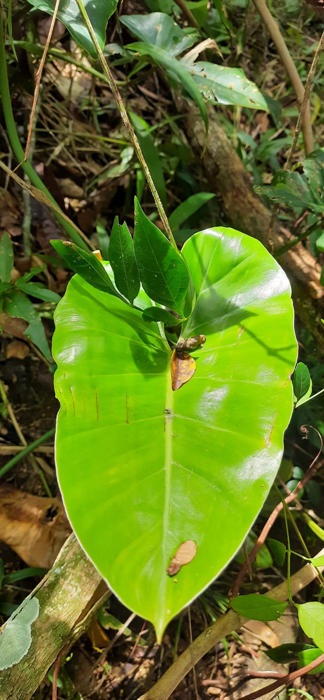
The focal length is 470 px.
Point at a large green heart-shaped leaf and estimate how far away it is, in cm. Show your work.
Position in the image: (165, 432)
Edges: (129, 606), (222, 228)
Size in the image = √((222 - 129)² + (606 - 228)²) = 389 px
True size ≈ 27.2 cm
Depth = focal length × true size / size in the image = 470 × 27.2 / 389 = 32.9 cm
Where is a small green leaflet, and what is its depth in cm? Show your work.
Position in the image: (159, 263)
Edges: (135, 197), (180, 313)
Size in the image = √((180 - 135)² + (313 - 197)²) = 124 px
True size ≈ 9.0 cm
Depth = focal length × true size / size in the image = 470 × 9.0 / 124 = 34.1 cm
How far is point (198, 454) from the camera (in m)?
0.316
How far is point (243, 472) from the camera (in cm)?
29.9
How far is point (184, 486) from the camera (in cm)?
30.2
